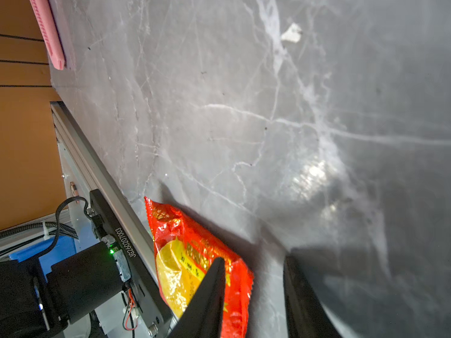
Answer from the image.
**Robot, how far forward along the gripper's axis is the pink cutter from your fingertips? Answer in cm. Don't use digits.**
Twenty-two centimetres.

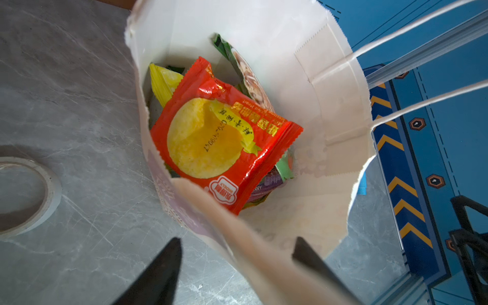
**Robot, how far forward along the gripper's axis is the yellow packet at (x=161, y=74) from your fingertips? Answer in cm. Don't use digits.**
Eleven centimetres.

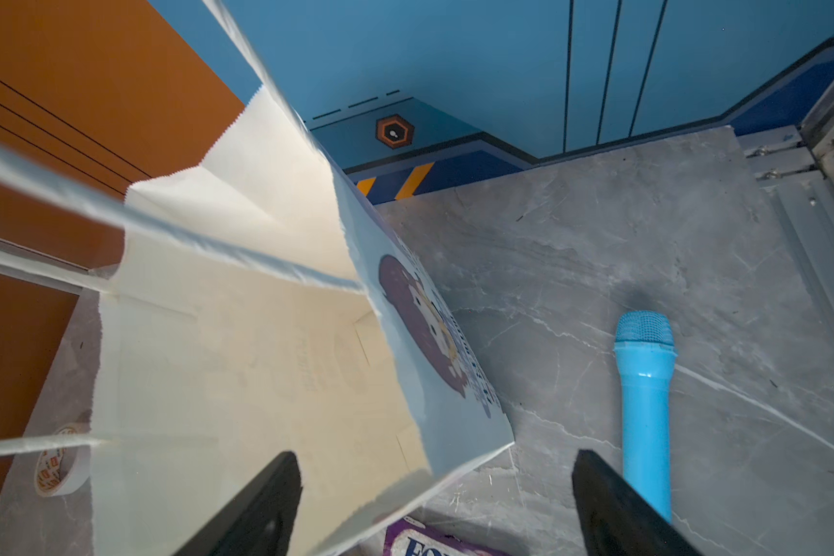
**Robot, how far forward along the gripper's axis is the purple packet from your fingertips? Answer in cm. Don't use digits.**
Ten centimetres.

